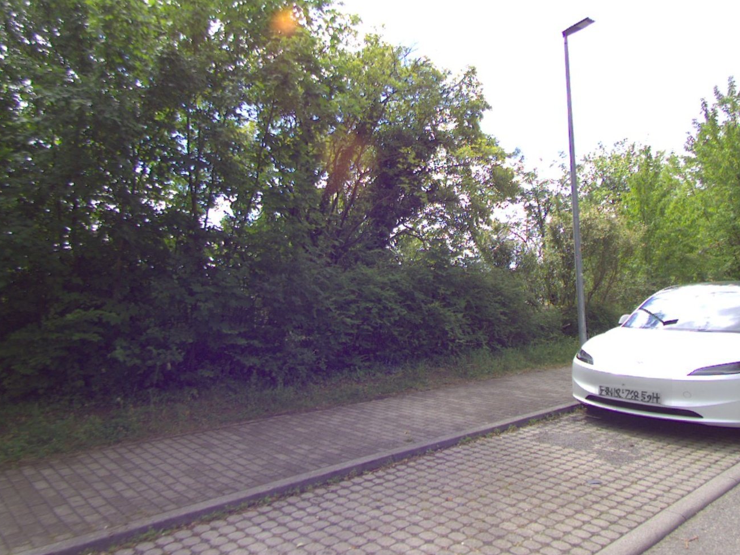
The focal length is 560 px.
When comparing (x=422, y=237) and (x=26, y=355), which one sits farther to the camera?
(x=422, y=237)

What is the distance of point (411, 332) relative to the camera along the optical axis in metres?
8.97

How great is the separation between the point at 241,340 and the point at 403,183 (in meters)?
4.63

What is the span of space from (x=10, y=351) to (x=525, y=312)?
836 cm

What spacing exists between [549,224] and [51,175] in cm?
949

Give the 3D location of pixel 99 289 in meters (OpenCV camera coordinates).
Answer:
(-3.18, 0.14, 6.54)

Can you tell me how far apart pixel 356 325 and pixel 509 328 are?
367 centimetres

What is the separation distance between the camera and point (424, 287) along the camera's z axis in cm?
886

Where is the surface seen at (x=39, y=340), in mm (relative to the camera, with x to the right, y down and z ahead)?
(-3585, 659, 6003)

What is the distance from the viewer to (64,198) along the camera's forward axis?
600 centimetres

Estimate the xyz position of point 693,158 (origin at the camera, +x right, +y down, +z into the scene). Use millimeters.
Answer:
(11390, -4020, 20044)

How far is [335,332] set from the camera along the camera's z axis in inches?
308

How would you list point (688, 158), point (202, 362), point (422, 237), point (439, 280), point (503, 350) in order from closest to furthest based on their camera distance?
point (202, 362) < point (439, 280) < point (503, 350) < point (422, 237) < point (688, 158)

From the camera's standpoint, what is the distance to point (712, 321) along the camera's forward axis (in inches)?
258

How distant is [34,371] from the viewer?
6503mm

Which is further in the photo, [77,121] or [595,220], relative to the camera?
[595,220]

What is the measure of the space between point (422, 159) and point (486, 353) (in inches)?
138

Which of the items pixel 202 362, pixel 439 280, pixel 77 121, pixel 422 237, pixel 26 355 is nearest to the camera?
pixel 77 121

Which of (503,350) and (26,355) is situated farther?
(503,350)

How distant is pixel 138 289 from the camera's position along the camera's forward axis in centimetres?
675

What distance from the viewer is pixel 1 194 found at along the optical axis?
251 inches

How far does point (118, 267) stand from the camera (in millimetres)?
6481

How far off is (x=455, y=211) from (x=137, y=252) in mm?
5052
